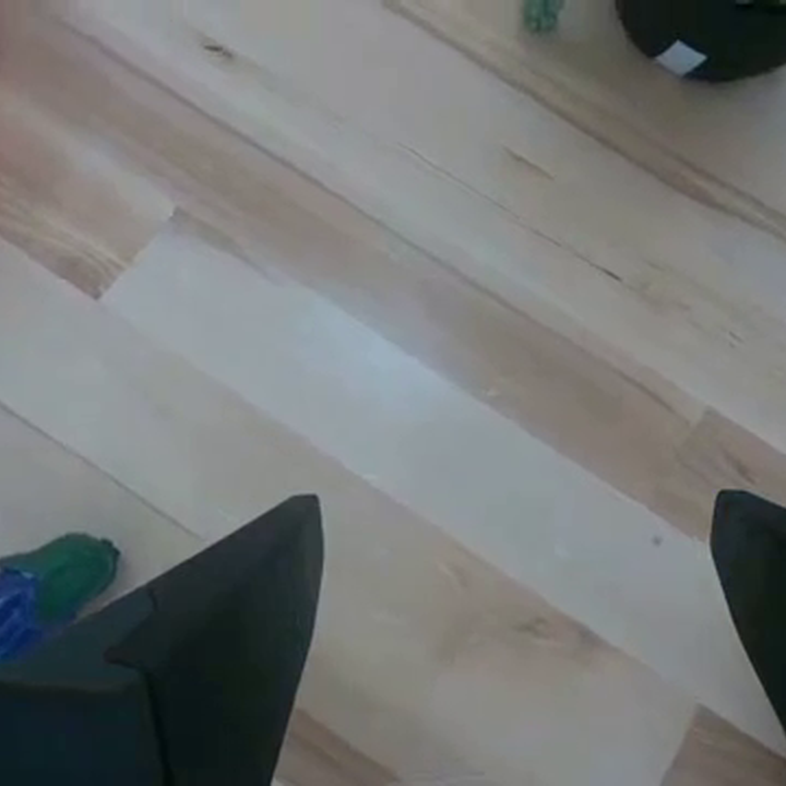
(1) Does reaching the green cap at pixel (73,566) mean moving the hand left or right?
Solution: Left, as far as I can tell.
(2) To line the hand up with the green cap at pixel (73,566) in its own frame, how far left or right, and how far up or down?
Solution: You'd move 4.7 inches to the left and 2.3 inches down.
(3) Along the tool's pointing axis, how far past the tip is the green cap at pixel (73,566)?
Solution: It's 2.9 inches.
